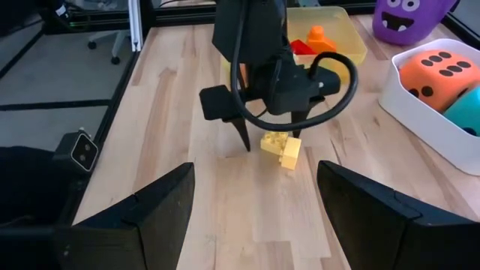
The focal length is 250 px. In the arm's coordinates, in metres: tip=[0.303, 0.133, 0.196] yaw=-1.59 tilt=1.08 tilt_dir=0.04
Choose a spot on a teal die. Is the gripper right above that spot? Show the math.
Teal die: at (462, 113)
Spot straight below the gripper: below the image
Gap right in the image ≈ 0.269 m
Gap up in the image ≈ 0.170 m
Image right, in the arm's axes = (cos(yaw), sin(yaw)) = (cos(-1.59), sin(-1.59)) = (-0.019, -1.000)
Image up, in the arm's axes = (-sin(yaw), cos(yaw)) = (1.000, -0.019)
Move = gap right * image right + gap up * image up = 0.269 * (-0.019, -1.000) + 0.170 * (1.000, -0.019) = (0.165, -0.272) m
New position = tip + move = (0.303, 0.133) + (0.165, -0.272) = (0.468, -0.139) m
Length of the move = sqrt(0.165^2 + (-0.272)^2) = 0.318 m
Lined up (within 0.02 m)? 0.318 >= 0.02, so no
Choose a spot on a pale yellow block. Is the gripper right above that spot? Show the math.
Pale yellow block: at (274, 139)
Spot straight below the gripper: below the image
Gap right in the image ≈ 0.021 m
Gap up in the image ≈ 0.170 m
Image right, in the arm's axes = (cos(yaw), sin(yaw)) = (cos(-1.59), sin(-1.59)) = (-0.019, -1.000)
Image up, in the arm's axes = (-sin(yaw), cos(yaw)) = (1.000, -0.019)
Move = gap right * image right + gap up * image up = 0.021 * (-0.019, -1.000) + 0.170 * (1.000, -0.019) = (0.170, -0.024) m
New position = tip + move = (0.303, 0.133) + (0.170, -0.024) = (0.473, 0.109) m
Length of the move = sqrt(0.170^2 + (-0.024)^2) = 0.172 m
Lined up (within 0.02 m)? 0.172 >= 0.02, so no
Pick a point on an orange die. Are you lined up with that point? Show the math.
Orange die: at (439, 73)
Spot straight below the gripper: below the image
Gap right in the image ≈ 0.258 m
Gap up in the image ≈ 0.227 m
Image right, in the arm's axes = (cos(yaw), sin(yaw)) = (cos(-1.59), sin(-1.59)) = (-0.019, -1.000)
Image up, in the arm's axes = (-sin(yaw), cos(yaw)) = (1.000, -0.019)
Move = gap right * image right + gap up * image up = 0.258 * (-0.019, -1.000) + 0.227 * (1.000, -0.019) = (0.222, -0.262) m
New position = tip + move = (0.303, 0.133) + (0.222, -0.262) = (0.525, -0.129) m
Length of the move = sqrt(0.222^2 + (-0.262)^2) = 0.343 m
Lined up (within 0.02 m)? 0.343 >= 0.02, so no
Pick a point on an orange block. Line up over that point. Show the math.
Orange block: at (320, 43)
Spot straight below the gripper: below the image
Gap right in the image ≈ 0.131 m
Gap up in the image ≈ 0.383 m
Image right, in the arm's axes = (cos(yaw), sin(yaw)) = (cos(-1.59), sin(-1.59)) = (-0.019, -1.000)
Image up, in the arm's axes = (-sin(yaw), cos(yaw)) = (1.000, -0.019)
Move = gap right * image right + gap up * image up = 0.131 * (-0.019, -1.000) + 0.383 * (1.000, -0.019) = (0.381, -0.138) m
New position = tip + move = (0.303, 0.133) + (0.381, -0.138) = (0.684, -0.005) m
Length of the move = sqrt(0.381^2 + (-0.138)^2) = 0.405 m
Lined up already (within 0.02 m)? 0.405 >= 0.02, so no
